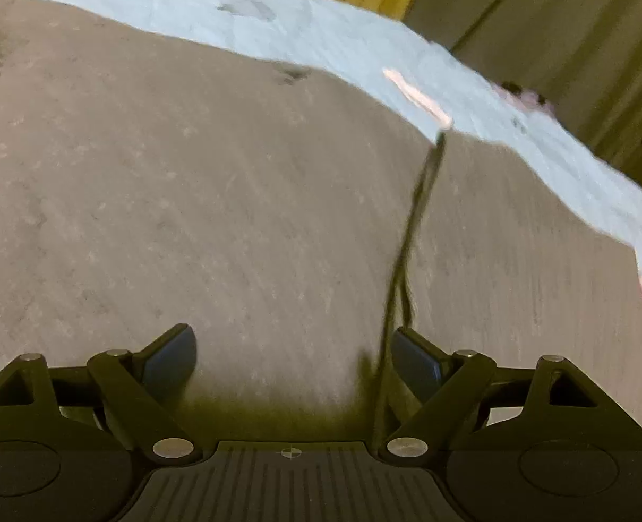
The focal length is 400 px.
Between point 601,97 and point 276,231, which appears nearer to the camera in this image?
point 276,231

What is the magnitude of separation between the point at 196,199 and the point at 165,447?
0.511ft

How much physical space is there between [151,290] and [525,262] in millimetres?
229

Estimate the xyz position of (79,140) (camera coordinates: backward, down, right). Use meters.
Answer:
(-0.176, -0.063, -0.129)

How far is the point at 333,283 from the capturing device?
20.9cm

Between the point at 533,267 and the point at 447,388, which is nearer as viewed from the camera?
the point at 447,388

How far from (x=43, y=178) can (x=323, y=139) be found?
0.547 feet

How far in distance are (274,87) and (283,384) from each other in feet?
0.620

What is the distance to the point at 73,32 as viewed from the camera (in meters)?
0.195

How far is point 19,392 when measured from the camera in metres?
0.071

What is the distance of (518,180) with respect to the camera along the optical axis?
0.266m

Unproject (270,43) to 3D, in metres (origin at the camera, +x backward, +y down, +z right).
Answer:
(-0.317, -0.197, -0.043)

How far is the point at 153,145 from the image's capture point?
0.645 feet

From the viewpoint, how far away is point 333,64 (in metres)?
0.336

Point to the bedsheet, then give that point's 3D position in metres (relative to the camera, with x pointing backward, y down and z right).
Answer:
[193, 0], at (-0.317, -0.259, -0.124)

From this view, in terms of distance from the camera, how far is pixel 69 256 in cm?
15.4

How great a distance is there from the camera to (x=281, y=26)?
13.35 inches

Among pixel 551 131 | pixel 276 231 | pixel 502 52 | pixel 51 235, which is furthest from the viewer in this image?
pixel 502 52
